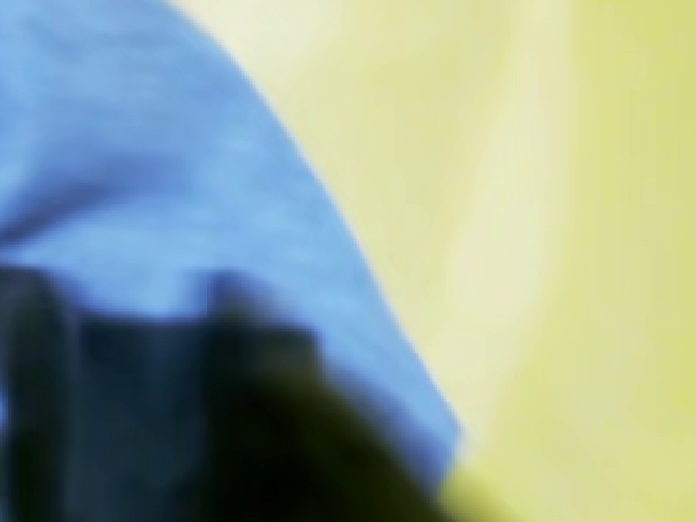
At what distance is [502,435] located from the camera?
156mm

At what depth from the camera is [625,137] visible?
0.165 metres

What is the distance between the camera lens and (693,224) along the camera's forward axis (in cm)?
17.1

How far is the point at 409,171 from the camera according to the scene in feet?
0.489

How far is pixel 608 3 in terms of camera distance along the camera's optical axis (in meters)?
0.163

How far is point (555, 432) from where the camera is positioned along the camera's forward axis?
0.160 metres

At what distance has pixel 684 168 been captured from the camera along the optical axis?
0.170 metres

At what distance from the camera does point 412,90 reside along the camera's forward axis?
149 mm

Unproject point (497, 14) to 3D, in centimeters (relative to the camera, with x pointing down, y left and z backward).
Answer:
(-3.9, -2.2, -15.5)

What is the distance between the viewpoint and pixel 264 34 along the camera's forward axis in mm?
139

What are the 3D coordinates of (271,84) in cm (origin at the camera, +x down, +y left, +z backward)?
(-2.7, 1.3, -14.0)

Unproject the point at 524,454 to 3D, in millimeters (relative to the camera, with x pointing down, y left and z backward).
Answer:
(34, -29, -157)

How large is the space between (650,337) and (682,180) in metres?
0.027
